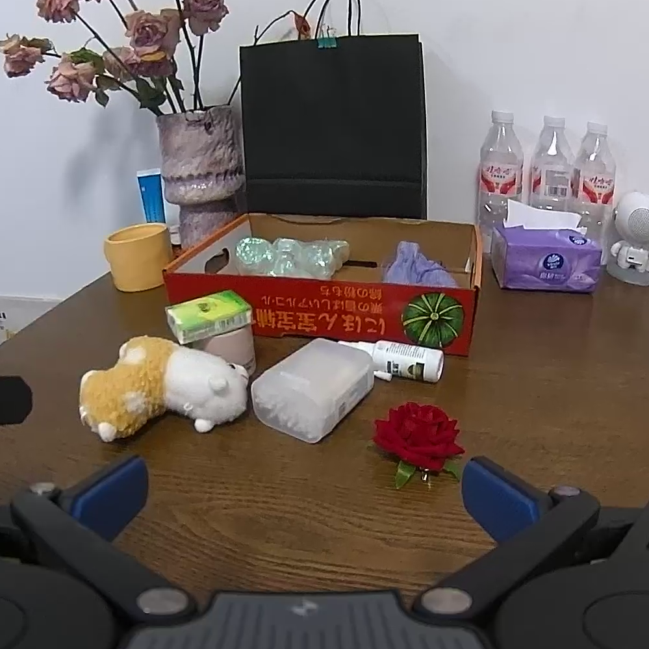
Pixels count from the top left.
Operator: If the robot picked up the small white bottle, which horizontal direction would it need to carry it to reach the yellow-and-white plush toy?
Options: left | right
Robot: left
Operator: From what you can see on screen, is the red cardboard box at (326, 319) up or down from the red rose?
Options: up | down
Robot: up
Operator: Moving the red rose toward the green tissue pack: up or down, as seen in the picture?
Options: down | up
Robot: up
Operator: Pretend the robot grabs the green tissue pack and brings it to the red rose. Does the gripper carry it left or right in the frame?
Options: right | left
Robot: right
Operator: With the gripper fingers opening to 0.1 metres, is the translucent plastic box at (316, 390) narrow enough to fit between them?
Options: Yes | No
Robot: Yes
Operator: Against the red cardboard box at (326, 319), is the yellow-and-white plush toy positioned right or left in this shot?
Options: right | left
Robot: left
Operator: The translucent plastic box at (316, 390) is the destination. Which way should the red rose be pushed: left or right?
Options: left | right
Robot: left
